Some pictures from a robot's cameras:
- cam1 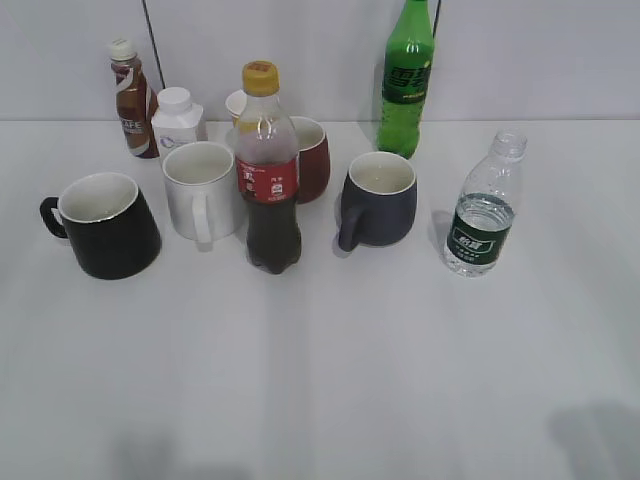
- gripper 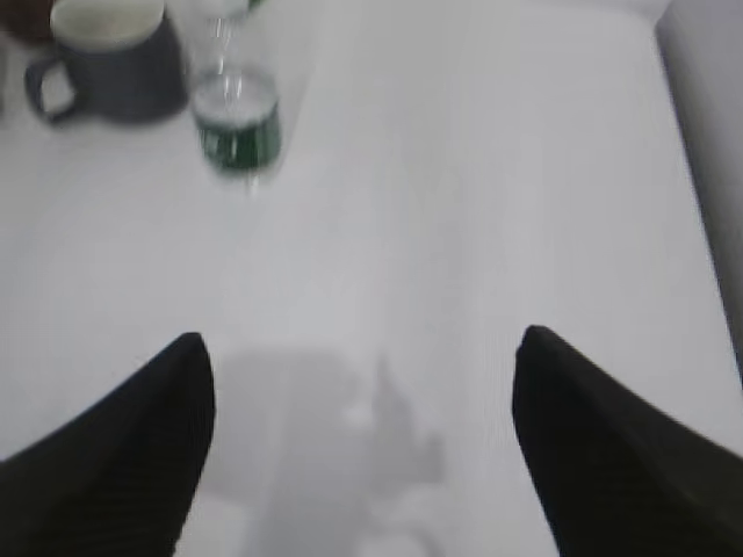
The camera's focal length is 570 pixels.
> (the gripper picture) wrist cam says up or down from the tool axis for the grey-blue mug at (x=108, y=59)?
up
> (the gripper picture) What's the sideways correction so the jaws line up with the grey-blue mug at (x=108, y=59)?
left: 6.4 inches
